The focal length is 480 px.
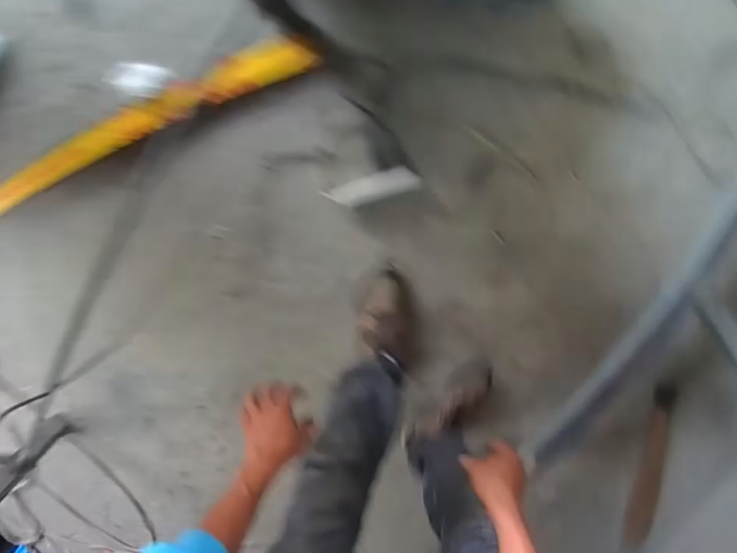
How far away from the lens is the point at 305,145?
33.31 inches

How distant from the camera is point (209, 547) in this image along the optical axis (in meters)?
0.365

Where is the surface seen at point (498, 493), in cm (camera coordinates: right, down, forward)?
(15.6, 23.7, 48.5)

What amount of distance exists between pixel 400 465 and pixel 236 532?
718 millimetres

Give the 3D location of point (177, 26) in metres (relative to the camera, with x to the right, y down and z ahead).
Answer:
(-0.359, -0.519, 0.816)

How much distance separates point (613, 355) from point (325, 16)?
840mm

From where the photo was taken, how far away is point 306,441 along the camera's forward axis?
60.3 centimetres

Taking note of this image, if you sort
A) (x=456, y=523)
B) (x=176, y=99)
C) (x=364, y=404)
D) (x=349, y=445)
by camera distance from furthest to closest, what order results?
(x=176, y=99) → (x=364, y=404) → (x=349, y=445) → (x=456, y=523)

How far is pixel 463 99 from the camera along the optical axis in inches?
32.34

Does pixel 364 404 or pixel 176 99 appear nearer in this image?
pixel 364 404

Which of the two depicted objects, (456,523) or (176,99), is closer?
(456,523)

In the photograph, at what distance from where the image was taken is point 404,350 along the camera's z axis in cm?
96.2

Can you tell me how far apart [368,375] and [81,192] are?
72.4 centimetres

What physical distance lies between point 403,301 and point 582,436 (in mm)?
517

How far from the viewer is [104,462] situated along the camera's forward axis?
1.069 metres

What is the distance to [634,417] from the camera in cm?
93.4

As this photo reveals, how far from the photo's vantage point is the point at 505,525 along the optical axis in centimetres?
45.9

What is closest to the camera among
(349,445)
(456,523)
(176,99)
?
(456,523)

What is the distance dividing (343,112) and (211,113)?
23.8 centimetres

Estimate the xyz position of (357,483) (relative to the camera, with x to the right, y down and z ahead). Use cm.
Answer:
(-0.8, 26.5, 57.4)

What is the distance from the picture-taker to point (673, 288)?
813 millimetres

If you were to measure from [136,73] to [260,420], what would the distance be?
71.7 cm
